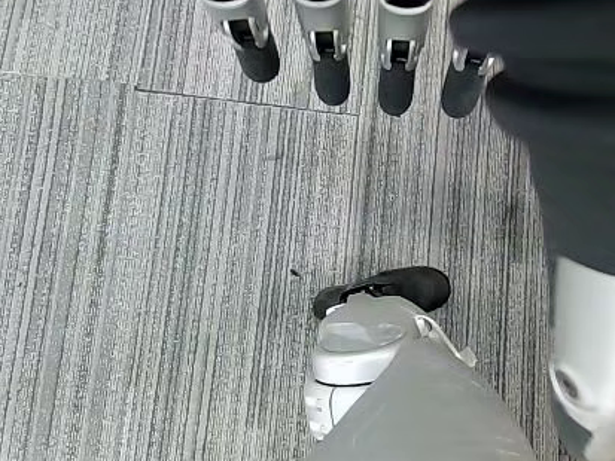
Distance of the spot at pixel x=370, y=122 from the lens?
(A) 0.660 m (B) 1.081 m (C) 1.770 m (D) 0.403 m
A

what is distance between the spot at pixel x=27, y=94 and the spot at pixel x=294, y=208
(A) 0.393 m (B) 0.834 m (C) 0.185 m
A

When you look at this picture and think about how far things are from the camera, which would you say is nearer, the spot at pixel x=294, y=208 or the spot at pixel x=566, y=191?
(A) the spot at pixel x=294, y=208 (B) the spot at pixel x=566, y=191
B

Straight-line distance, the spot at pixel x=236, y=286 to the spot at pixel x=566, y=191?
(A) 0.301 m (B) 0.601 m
B

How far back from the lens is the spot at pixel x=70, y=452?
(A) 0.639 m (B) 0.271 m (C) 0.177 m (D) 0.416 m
A

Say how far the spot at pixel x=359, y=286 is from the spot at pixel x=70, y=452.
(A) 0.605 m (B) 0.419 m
B

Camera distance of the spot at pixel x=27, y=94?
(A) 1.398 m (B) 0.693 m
B

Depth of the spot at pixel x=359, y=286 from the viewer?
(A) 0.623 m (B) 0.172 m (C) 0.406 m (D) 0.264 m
A

